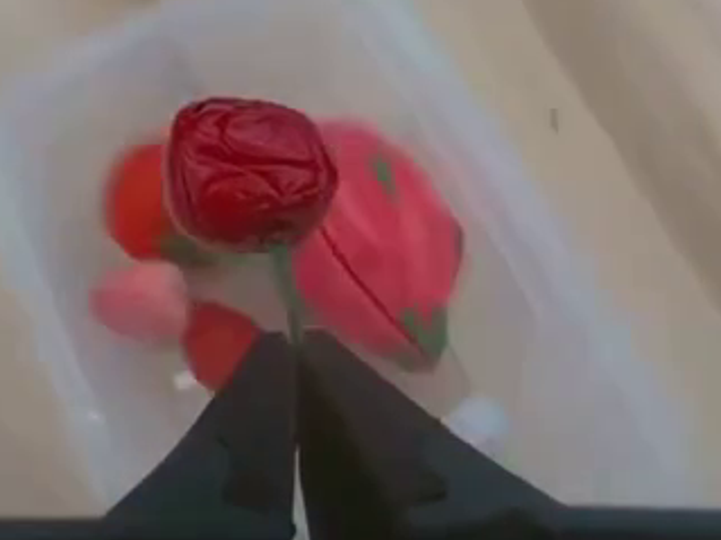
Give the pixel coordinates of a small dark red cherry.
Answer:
[249,172]

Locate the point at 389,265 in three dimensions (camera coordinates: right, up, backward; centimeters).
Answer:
(0.6, 0.1, -18.4)

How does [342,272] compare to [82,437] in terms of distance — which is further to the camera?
[82,437]

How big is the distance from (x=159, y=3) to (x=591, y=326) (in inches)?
6.90

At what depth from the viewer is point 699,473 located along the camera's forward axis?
0.741 feet

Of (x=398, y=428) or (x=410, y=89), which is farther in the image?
(x=410, y=89)

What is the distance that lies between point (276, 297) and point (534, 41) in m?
0.124

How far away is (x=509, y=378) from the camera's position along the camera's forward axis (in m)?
0.226

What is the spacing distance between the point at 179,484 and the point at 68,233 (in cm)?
18.2

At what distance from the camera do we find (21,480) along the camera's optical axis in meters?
0.206

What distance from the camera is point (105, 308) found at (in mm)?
196

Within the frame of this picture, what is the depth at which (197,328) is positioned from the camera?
196 mm

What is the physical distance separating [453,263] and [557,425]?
0.067 meters

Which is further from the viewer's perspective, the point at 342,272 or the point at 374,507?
the point at 342,272

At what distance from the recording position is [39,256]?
22.1 centimetres

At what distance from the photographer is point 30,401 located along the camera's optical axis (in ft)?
0.691

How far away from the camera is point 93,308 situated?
199 millimetres

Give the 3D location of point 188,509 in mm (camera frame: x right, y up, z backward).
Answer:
(-14, -19, -58)
